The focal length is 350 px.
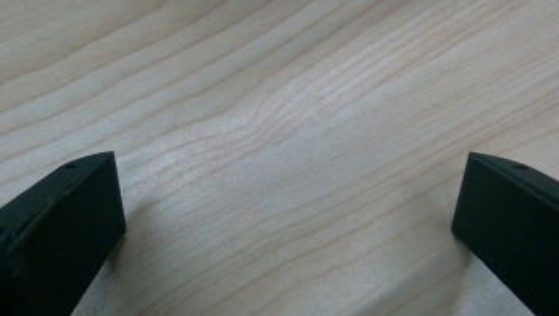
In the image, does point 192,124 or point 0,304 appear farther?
point 192,124

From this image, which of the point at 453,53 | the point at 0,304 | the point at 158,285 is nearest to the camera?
the point at 0,304

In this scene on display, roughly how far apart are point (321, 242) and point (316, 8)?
0.062 metres

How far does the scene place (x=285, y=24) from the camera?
9.1cm

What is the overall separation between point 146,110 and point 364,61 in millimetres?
55

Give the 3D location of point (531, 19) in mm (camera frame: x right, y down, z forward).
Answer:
(68, -38, 98)

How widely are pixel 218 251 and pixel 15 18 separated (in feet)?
0.266

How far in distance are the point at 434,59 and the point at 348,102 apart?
2.7cm

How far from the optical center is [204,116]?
7.9 centimetres

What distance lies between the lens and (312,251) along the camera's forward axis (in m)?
0.070

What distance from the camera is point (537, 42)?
0.095 m

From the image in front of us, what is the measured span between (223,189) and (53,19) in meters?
0.065

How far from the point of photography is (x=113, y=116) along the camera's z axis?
77 millimetres

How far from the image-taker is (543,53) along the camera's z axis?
0.307 feet

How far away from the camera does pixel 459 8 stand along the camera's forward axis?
0.098 m

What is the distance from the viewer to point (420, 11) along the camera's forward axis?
9.6 centimetres

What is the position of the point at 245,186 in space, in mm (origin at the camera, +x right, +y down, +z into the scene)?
(-7, 6, 74)

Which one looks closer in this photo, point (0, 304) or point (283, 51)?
point (0, 304)

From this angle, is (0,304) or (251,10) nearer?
(0,304)

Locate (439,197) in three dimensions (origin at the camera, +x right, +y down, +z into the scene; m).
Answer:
(0.034, 0.009, 0.076)

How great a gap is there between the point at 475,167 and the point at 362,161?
2.2cm

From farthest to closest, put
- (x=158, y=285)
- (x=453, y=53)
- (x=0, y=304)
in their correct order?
(x=453, y=53) > (x=158, y=285) > (x=0, y=304)

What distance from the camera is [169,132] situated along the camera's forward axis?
0.077 metres
